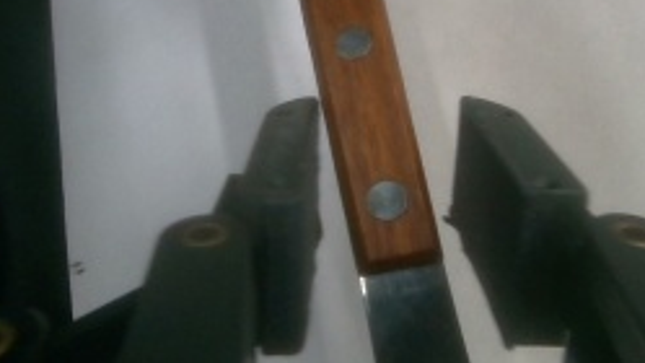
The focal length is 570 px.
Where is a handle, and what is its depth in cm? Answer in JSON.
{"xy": [374, 149], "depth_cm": 8.8}
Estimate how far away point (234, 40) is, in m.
0.15
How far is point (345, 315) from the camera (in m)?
0.13
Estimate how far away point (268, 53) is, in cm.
15.0
